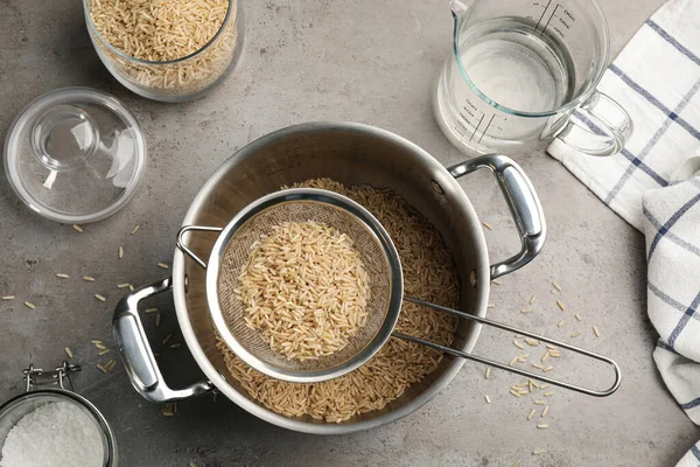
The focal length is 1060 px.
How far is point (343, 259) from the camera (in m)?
0.78
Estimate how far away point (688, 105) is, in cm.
88.7
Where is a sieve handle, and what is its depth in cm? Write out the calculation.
Position in the image: (511, 368)
Edge pixels: (392, 333), (618, 382)
Span in the image = √((618 - 392)² + (382 - 333)²) = 231 px
Real span ≈ 15.8 cm
Depth = focal length · real span / span in the image = 1060 · 15.8 / 231 = 72.5 cm
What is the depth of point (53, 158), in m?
0.88
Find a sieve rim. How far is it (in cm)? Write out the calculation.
Position in the image: (366, 223)
Edge pixels: (217, 237), (392, 330)
Span in the image = √((392 - 217)² + (330 - 237)²) = 198 px
Real span ≈ 14.2 cm
Depth = focal length · real span / span in the image = 1060 · 14.2 / 198 = 76.0 cm
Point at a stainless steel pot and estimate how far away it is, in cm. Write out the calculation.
Position in the image: (345, 168)
Edge pixels: (114, 333), (524, 175)
Span in the image = √((524 - 114)² + (333 - 175)²) = 439 px
Real span ≈ 32.5 cm
Depth = focal length · real span / span in the image = 1060 · 32.5 / 439 = 78.5 cm
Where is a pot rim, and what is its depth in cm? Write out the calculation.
Position in the image: (222, 378)
Edge pixels: (264, 418), (392, 133)
Span in the image = √((392 - 264)² + (418 - 133)²) = 312 px
Real span ≈ 22.1 cm
Depth = focal length · real span / span in the image = 1060 · 22.1 / 312 = 75.1 cm
